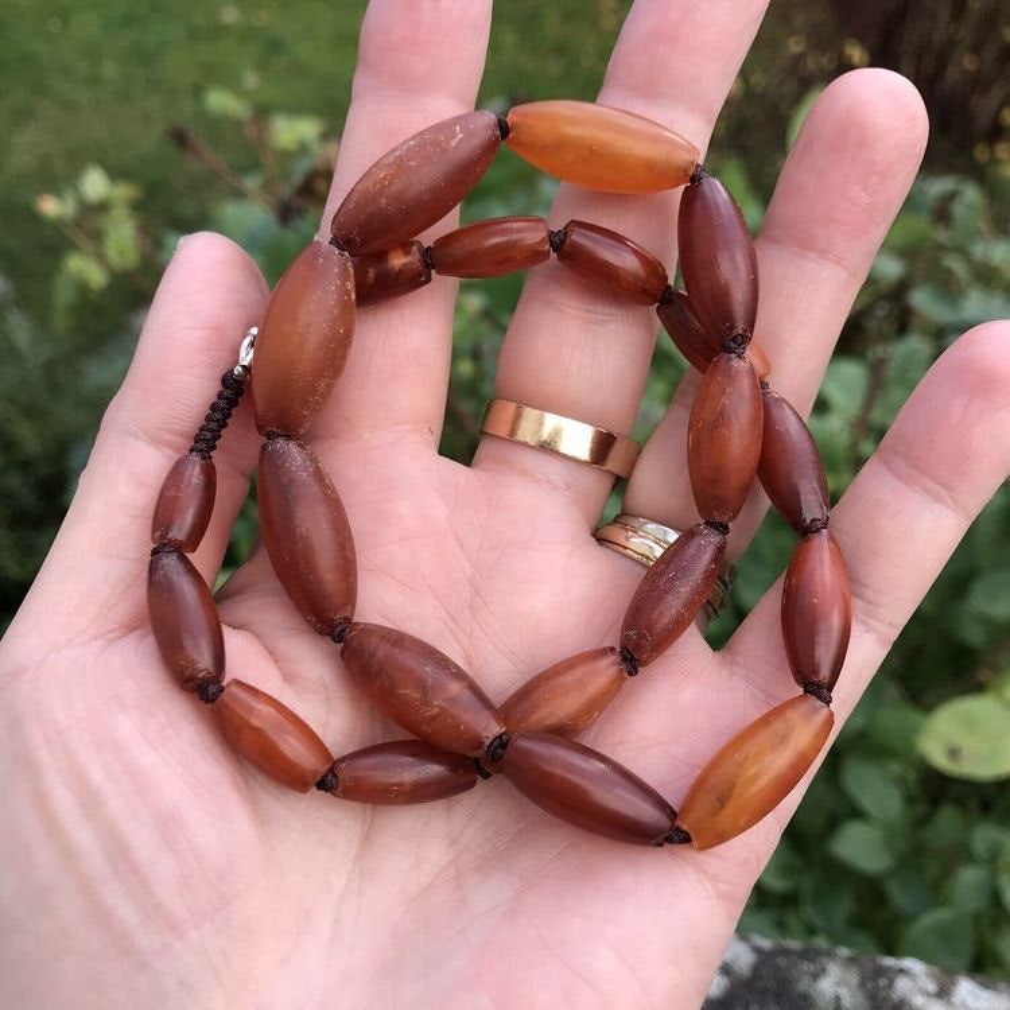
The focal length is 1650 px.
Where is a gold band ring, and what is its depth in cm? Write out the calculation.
Position in the image: (560, 435)
Opposite edges: (484, 412), (636, 458)
Span in pixels = sqrt((636 - 484)^2 + (458 - 412)^2) = 159 px
Actual span: about 2.1 cm
Depth = focal length * actual span / span in pixels = 1650 * 2.1 / 159 = 21.8 cm
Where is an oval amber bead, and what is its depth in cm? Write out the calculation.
Position in the image: (599, 147)
Opposite edges: (509, 127), (694, 167)
Span in pixels = sqrt((694 - 509)^2 + (167 - 127)^2) = 189 px
Actual span: about 2.4 cm
Depth = focal length * actual span / span in pixels = 1650 * 2.4 / 189 = 21.0 cm
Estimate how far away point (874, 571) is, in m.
0.203
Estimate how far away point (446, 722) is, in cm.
19.1
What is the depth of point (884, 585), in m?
0.203
